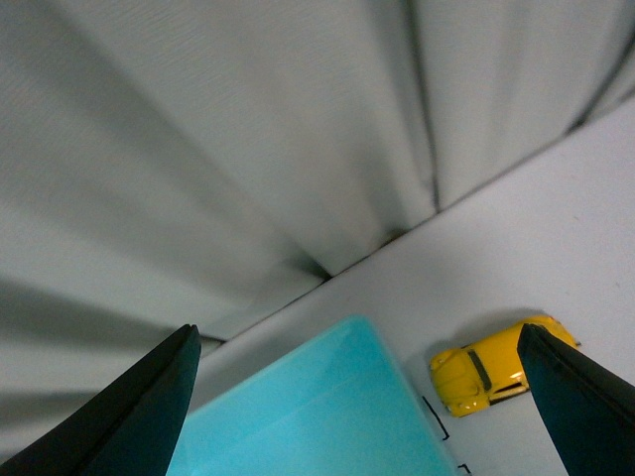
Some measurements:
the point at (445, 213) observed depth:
0.38 meters
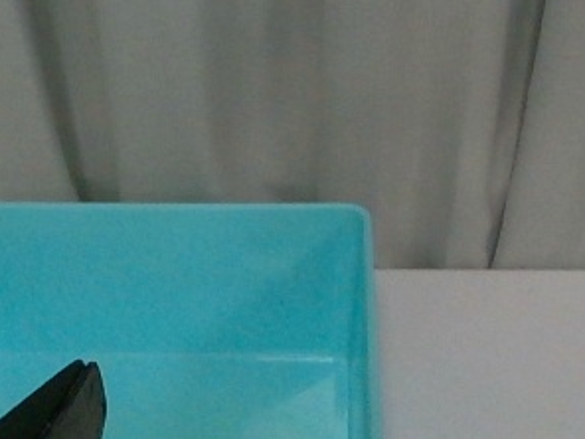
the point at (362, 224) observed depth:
0.40 meters
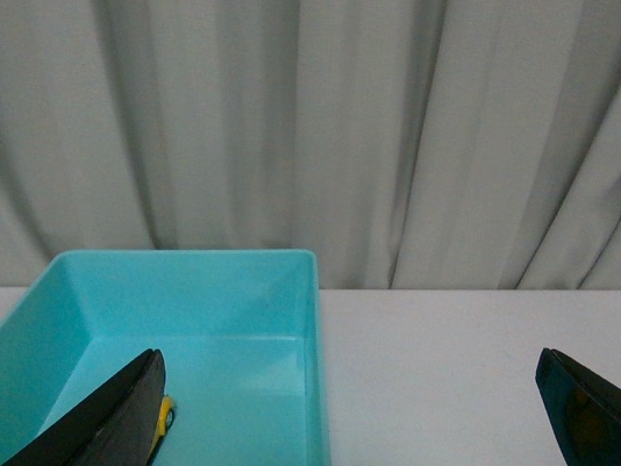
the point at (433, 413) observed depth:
0.40 meters
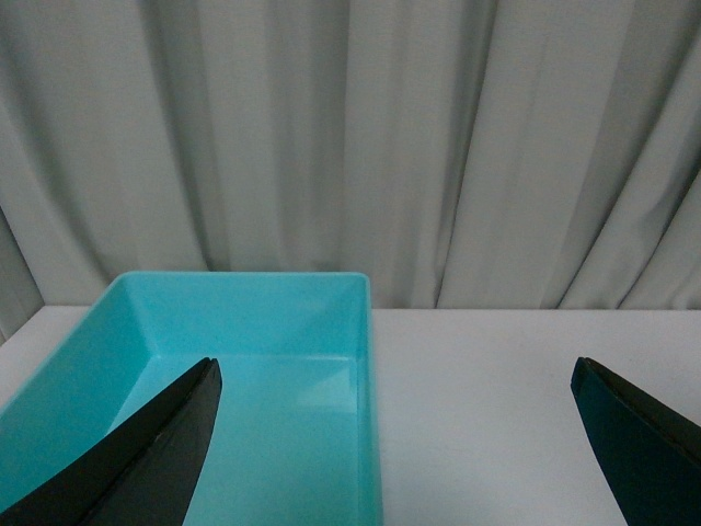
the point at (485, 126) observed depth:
0.41 meters
